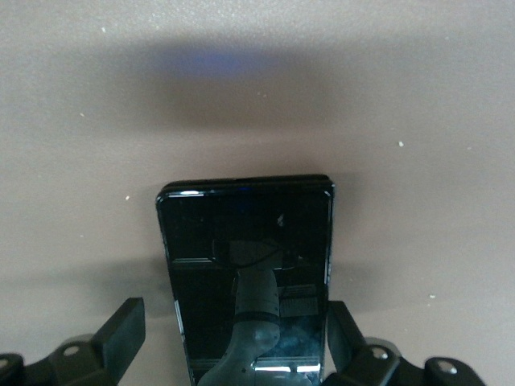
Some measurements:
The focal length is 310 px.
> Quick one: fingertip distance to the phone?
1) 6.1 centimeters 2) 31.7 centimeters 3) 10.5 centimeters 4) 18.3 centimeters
1
